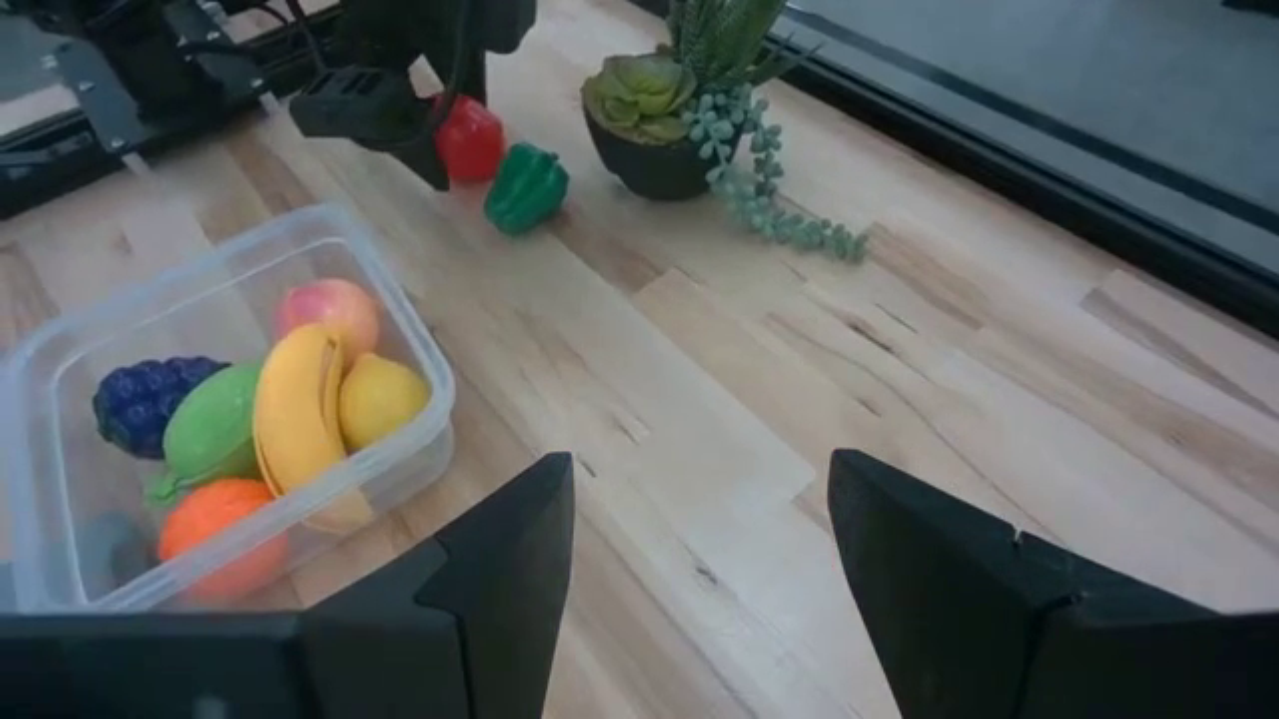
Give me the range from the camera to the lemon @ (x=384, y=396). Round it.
Its depth is about 30 cm.

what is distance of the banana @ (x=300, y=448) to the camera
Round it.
Maybe 28 cm.

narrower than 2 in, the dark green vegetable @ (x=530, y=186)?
Yes

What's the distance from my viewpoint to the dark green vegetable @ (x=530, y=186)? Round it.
It's about 39 cm away.

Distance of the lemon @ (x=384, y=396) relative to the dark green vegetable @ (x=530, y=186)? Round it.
Estimated: 16 cm.

